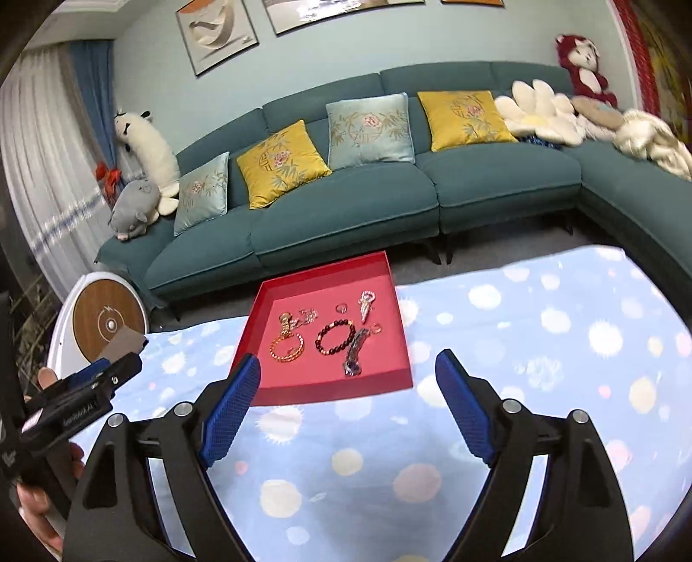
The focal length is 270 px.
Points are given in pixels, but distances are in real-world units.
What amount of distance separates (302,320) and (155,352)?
380mm

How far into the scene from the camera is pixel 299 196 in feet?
3.427

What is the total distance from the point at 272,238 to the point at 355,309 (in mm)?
623

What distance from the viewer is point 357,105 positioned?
1.097m

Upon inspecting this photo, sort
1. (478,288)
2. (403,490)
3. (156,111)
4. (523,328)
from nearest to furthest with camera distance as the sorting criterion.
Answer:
(403,490)
(523,328)
(478,288)
(156,111)

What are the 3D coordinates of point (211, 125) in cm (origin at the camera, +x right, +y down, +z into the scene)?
(-89.1, -102.9, 137.9)

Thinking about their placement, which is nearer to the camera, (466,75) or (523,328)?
(523,328)

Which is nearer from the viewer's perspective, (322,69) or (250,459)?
(250,459)

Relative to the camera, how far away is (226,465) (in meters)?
0.256

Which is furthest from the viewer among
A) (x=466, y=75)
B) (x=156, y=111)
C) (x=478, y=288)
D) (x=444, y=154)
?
(x=156, y=111)

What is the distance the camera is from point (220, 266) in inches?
39.49

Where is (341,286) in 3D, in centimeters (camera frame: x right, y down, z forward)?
(-0.9, 1.1, 49.0)

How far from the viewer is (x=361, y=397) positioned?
0.300 m

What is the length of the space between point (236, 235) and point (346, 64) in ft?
3.840

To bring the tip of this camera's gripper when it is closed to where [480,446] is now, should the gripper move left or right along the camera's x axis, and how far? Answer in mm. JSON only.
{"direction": "right", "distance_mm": 41}

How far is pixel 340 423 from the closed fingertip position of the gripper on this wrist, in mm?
199

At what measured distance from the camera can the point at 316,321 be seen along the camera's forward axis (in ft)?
1.433

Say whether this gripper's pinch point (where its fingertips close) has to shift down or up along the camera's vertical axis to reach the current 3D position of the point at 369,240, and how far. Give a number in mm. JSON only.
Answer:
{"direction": "up", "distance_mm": 181}

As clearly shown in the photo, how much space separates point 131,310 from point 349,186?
121.8 centimetres

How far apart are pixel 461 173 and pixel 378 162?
431 millimetres

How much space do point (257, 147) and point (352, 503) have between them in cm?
146.3

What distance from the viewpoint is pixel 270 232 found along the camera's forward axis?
95.2cm

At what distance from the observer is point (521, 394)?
23.0cm

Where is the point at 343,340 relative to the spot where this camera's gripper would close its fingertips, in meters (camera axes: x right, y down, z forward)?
(-0.005, 0.052, 0.255)

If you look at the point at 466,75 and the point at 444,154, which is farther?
the point at 466,75

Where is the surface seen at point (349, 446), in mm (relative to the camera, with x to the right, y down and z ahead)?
(3, 183, 252)

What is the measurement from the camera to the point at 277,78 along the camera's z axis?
4.025 ft
